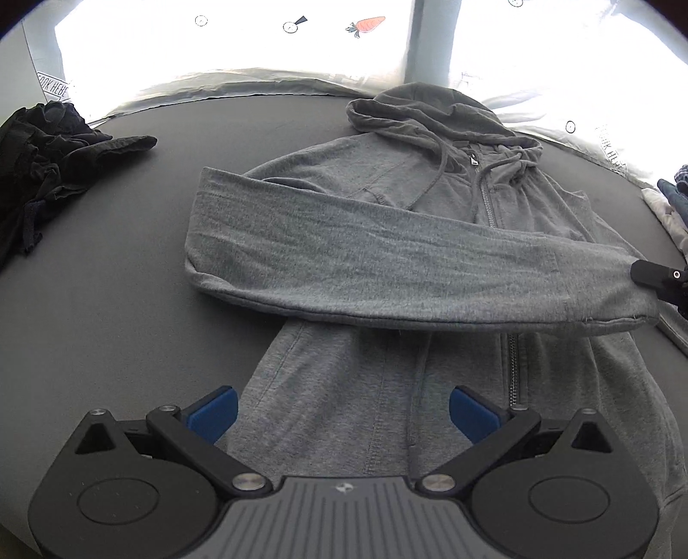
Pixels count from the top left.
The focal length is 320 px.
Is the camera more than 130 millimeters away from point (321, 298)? Yes.
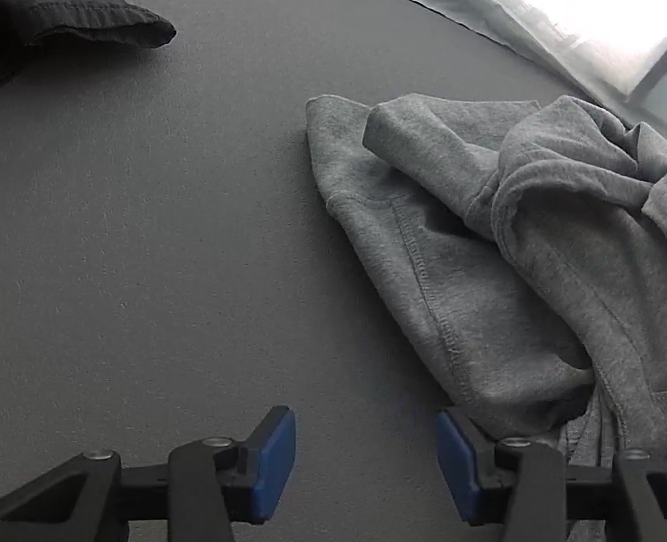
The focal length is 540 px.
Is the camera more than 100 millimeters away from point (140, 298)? Yes.
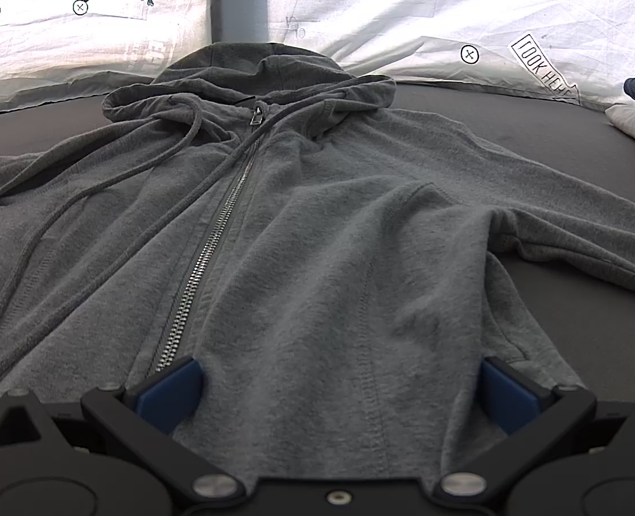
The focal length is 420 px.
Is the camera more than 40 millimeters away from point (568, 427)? Yes.
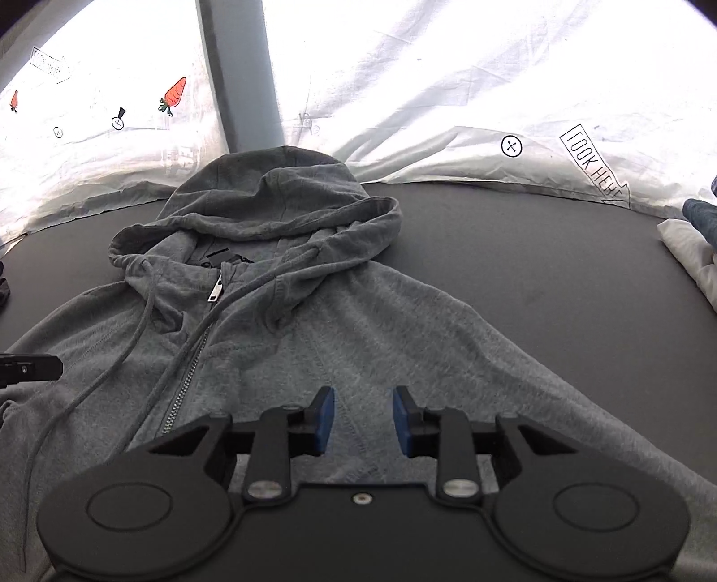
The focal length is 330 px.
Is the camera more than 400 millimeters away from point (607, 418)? No.
